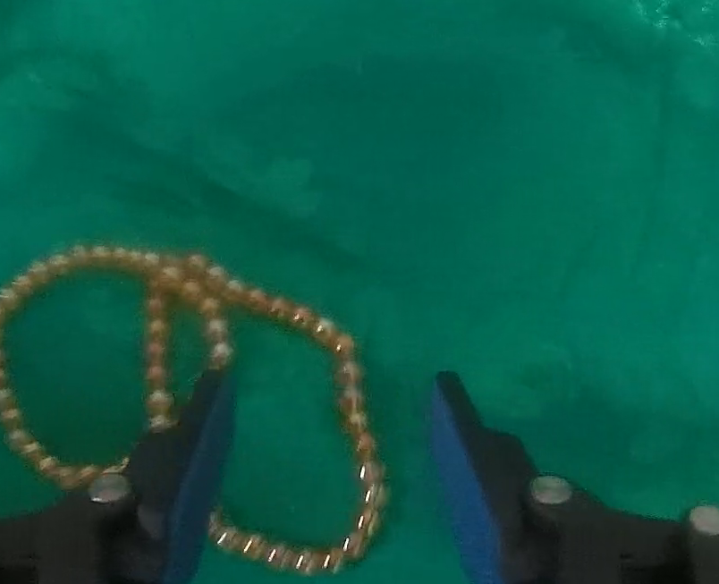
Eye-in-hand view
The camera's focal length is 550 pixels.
Query: depth from camera for the point at (623, 314)
No need to be exact.
Result: 156 millimetres
Query: please estimate depth for the point at (538, 521)
No need to be exact.
Result: 73 millimetres
Query: is the point at (217, 56) behind the point at (110, 253) depth-wise
Write 1 for yes and 0 for no.
Result: 1
Query: Give me the range from the camera to the point at (227, 68). No need to be exact.
Result: 177 millimetres
Query: How far back from the lens is the point at (153, 51)? No need to be exact.
Result: 180 millimetres
